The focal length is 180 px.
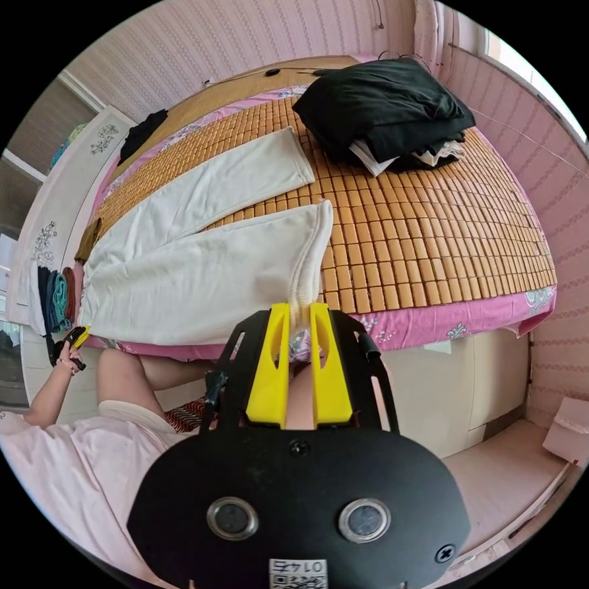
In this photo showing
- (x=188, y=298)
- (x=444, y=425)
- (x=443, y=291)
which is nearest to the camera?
(x=443, y=291)

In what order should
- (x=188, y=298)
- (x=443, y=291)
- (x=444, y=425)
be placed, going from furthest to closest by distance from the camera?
(x=444, y=425) > (x=188, y=298) > (x=443, y=291)

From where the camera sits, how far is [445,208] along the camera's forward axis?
27.6 centimetres

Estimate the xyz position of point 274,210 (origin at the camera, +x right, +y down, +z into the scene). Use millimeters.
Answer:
(-41, -172, 354)

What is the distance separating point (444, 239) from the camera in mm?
265

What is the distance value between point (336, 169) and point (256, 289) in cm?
30.6

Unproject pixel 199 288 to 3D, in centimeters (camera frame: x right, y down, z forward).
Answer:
(-19.0, -1.4, 34.2)

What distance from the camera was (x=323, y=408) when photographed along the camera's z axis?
59 mm

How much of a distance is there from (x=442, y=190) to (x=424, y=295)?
25.4cm

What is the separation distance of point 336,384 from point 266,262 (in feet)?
0.900

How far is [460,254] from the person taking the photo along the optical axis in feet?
0.828

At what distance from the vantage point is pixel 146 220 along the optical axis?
1.541ft

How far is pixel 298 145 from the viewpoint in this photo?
1.245 ft

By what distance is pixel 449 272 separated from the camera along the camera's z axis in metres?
0.252

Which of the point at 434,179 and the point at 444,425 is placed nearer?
the point at 434,179

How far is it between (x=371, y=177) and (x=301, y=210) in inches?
6.78

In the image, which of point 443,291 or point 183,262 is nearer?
point 443,291

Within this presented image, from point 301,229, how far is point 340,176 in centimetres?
16.1

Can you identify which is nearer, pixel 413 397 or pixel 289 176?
pixel 289 176

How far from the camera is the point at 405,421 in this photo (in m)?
0.654

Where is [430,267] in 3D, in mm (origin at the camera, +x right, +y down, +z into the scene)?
(232, -50, 263)

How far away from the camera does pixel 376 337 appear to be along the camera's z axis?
11.02 inches

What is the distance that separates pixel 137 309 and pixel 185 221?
261 mm
